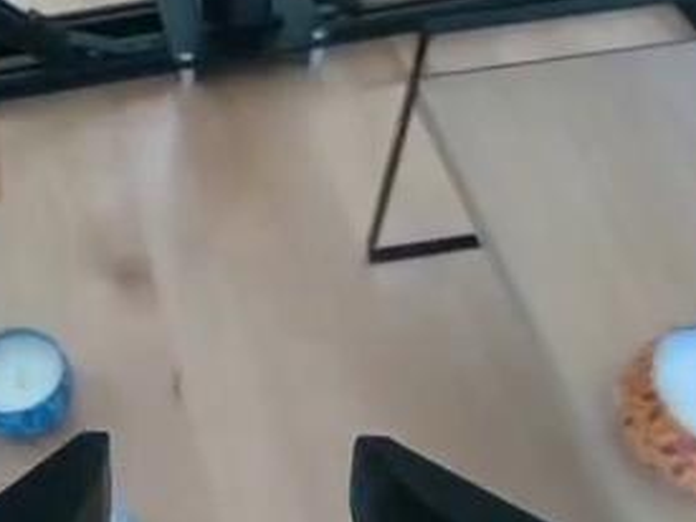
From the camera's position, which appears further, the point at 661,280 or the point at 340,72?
the point at 340,72

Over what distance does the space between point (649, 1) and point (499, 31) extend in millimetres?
121

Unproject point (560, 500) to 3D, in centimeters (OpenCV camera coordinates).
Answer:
(11.3, 13.1, 47.4)

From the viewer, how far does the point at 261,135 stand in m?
0.628

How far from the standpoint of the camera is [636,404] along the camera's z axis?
1.068 feet

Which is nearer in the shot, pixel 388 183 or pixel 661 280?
pixel 661 280

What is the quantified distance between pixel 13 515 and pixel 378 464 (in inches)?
1.72

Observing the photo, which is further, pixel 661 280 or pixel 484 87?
pixel 484 87

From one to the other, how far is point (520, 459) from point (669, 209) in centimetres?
15.9

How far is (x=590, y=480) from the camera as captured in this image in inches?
12.78

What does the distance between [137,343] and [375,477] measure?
42.3cm

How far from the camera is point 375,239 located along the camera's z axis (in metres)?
0.564

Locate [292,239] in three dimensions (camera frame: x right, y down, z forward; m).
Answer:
(-0.040, -0.014, 0.568)

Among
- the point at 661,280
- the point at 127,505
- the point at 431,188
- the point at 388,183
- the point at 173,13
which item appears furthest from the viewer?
the point at 173,13

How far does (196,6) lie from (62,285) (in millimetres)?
272

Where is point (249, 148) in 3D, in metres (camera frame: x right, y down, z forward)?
(-0.075, -0.083, 0.618)

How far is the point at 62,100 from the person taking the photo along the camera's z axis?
62.9 cm

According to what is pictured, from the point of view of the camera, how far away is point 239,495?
1.468 feet

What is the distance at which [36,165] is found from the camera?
0.583 meters

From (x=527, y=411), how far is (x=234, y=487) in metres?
0.178

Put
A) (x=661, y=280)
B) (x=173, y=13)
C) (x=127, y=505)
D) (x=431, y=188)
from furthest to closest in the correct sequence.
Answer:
1. (x=173, y=13)
2. (x=431, y=188)
3. (x=127, y=505)
4. (x=661, y=280)

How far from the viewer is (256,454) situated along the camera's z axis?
46.4 centimetres

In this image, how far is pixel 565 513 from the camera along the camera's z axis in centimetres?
47.0
